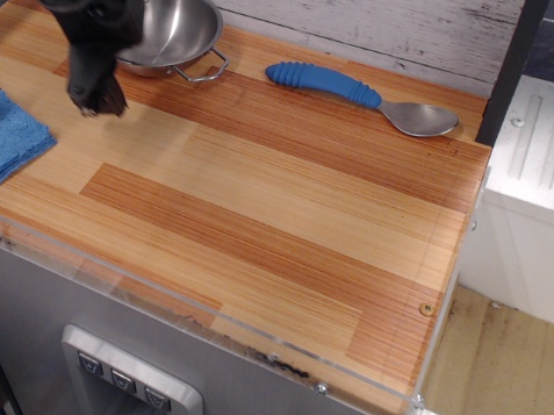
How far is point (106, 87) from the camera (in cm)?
43.0
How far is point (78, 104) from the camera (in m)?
0.45
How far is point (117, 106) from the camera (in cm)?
45.2
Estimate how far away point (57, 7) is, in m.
0.39
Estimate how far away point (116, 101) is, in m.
0.45
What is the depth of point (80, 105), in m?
0.43
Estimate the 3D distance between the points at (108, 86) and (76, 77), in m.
0.02
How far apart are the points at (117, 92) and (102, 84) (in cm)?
1.9
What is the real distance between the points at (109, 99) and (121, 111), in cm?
2.8
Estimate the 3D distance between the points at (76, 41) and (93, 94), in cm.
3.4
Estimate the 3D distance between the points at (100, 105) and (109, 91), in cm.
1.9
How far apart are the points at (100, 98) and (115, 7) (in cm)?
6.7
